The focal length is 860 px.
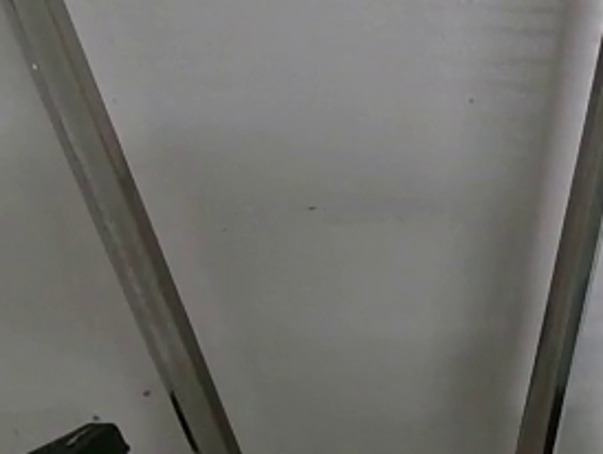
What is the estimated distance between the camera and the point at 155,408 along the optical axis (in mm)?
164

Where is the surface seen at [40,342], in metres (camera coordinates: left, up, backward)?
(0.049, -0.022, -0.166)

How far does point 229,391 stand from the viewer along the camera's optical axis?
16.2 centimetres

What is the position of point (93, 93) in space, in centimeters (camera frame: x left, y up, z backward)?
(3.6, 2.3, -16.0)

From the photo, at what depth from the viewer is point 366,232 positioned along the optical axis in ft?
0.512

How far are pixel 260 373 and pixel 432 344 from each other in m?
0.032

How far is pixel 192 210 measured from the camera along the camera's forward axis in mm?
160

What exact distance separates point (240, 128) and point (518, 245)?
5.3 centimetres

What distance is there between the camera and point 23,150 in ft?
0.535

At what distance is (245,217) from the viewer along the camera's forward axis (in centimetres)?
15.9

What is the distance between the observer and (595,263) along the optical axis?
0.151 meters

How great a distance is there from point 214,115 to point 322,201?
0.024 m

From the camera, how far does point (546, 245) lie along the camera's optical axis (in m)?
0.152

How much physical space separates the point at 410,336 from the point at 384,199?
2.5 cm

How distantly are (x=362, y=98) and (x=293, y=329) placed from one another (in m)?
0.043

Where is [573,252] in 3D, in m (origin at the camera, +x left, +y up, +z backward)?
(-0.049, -0.004, -0.151)

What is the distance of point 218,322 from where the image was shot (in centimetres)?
16.1

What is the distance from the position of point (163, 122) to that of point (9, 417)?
64 mm
